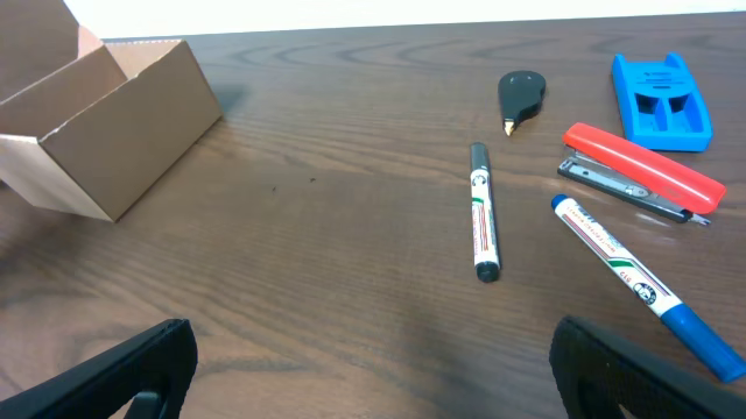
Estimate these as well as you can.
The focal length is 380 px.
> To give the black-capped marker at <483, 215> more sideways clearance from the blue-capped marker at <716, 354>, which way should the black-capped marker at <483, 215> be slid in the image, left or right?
Left.
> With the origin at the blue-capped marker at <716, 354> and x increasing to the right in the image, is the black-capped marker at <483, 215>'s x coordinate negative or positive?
Negative.
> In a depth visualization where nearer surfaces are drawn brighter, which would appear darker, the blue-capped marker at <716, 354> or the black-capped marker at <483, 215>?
The black-capped marker.
